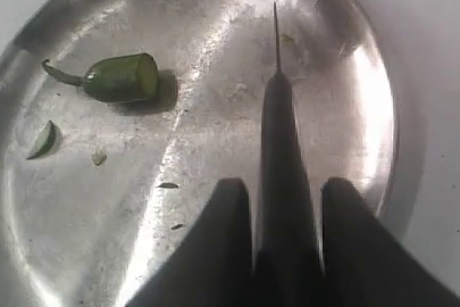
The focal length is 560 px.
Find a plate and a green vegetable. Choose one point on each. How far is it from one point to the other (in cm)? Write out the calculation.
Plate: pixel (63, 234), depth ~ 30.9 cm
Green vegetable: pixel (126, 79), depth ~ 31.2 cm
Difference in the image plane ~ 9.2 cm
Depth difference = 31.2 - 30.9 = 0.3 cm
Straight-line distance = sqrt(difference in the image plane**2 + depth difference**2) = sqrt(9.2**2 + 0.3**2) = 9.2 cm
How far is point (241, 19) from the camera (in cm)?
34.1
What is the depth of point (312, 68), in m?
0.313
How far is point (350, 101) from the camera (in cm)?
29.8
